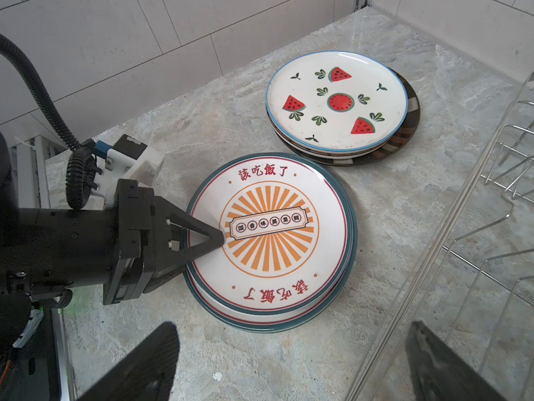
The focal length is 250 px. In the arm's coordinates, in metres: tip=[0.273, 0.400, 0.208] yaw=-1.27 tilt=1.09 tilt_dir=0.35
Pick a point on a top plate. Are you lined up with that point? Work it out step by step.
Top plate: pixel (337, 101)
Spot straight below the gripper: (299, 367)
Offset right in the image: about 0.073 m
Offset up in the image: about 0.314 m
Image right, in the arm's axes = (cos(yaw), sin(yaw)) = (cos(-1.27), sin(-1.27)) = (0.296, -0.955)
Image up, in the arm's axes = (-sin(yaw), cos(yaw)) = (0.955, 0.296)
Move = offset right * image right + offset up * image up = 0.073 * (0.296, -0.955) + 0.314 * (0.955, 0.296) = (0.321, 0.023) m
Goal = tip + move = (0.273, 0.400) + (0.321, 0.023) = (0.594, 0.423) m
Length of the move = sqrt(0.321^2 + 0.023^2) = 0.322 m
Lined up (within 0.02 m)? 0.322 >= 0.02, so no
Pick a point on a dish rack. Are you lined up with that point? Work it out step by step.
Dish rack: pixel (533, 285)
Spot straight below the gripper: (299, 367)
Offset right in the image: about 0.250 m
Offset up in the image: about 0.064 m
Image right, in the arm's axes = (cos(yaw), sin(yaw)) = (cos(-1.27), sin(-1.27)) = (0.296, -0.955)
Image up, in the arm's axes = (-sin(yaw), cos(yaw)) = (0.955, 0.296)
Move = offset right * image right + offset up * image up = 0.250 * (0.296, -0.955) + 0.064 * (0.955, 0.296) = (0.135, -0.220) m
Goal = tip + move = (0.273, 0.400) + (0.135, -0.220) = (0.408, 0.180) m
Length of the move = sqrt(0.135^2 + (-0.220)^2) = 0.258 m
Lined up (within 0.02 m)? 0.258 >= 0.02, so no
